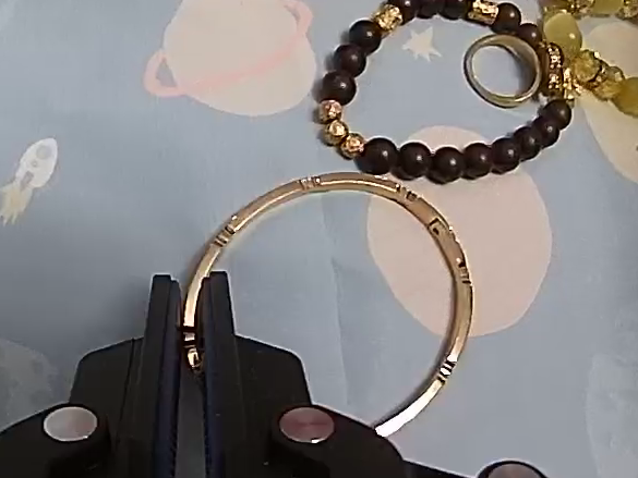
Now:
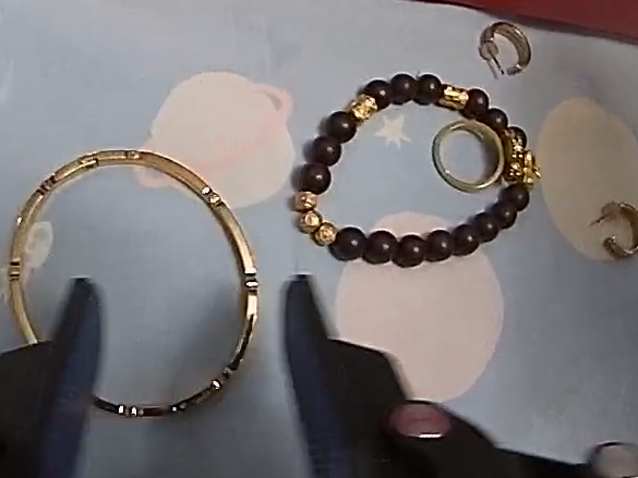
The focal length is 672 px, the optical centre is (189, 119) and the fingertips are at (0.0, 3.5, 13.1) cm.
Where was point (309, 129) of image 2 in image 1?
[331, 40]
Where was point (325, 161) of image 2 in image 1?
[349, 70]
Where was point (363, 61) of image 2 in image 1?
out of view
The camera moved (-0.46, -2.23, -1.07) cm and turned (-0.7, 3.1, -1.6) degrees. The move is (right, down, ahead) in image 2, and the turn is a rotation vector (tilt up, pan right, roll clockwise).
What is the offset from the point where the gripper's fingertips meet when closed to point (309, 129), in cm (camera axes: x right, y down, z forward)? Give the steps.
In image 1: (331, 40)
Lens distortion: small
Without the rotation = (331, 40) rotated by (0.7, -3.1, 1.6) degrees = (296, 36)
Shift in y = 36 - 129 = -93 px
Pixels from centre = 36 - 119 = -83 px
Depth = (focal length * move down - pixels from centre * move ahead) / shift = (672 * (-2.23) - (-83) * (-1.07)) / (-93) = (-1498.56 - 88.81) / (-93) = -1587.37 / (-93) = 17.1 cm
Right of the camera = (x - centre x) * depth / focal length = (309 - 189) * 17.1 / 672 = 3.1 cm
Down from the camera = (y - centre y) * depth / focal length = (129 - 119) * 17.1 / 672 = 0.3 cm
From the fingertips = (right, down, depth) - fingertips = (3.1, 0.3, 17.1) - (0.0, 3.5, 13.1) = (3.1, -3.2, 4.0) cm
Between the fingers? no
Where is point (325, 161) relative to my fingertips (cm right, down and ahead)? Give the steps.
In image 1: (349, 70)
Lens distortion: small
Without the rotation = (349, 70) rotated by (0.7, -3.1, 1.6) degrees = (313, 66)
Shift in y = 66 - 161 = -95 px
Pixels from centre = 66 - 119 = -53 px
Depth = (focal length * move down - pixels from centre * move ahead) / shift = (672 * (-2.23) - (-53) * (-1.07)) / (-95) = (-1498.56 - 56.71) / (-95) = -1555.27 / (-95) = 16.4 cm
Right of the camera = (x - centre x) * depth / focal length = (325 - 189) * 16.4 / 672 = 3.3 cm
Down from the camera = (y - centre y) * depth / focal length = (161 - 119) * 16.4 / 672 = 1.0 cm
From the fingertips = (right, down, depth) - fingertips = (3.3, 1.0, 16.4) - (0.0, 3.5, 13.1) = (3.3, -2.5, 3.3) cm
Between the fingers? no
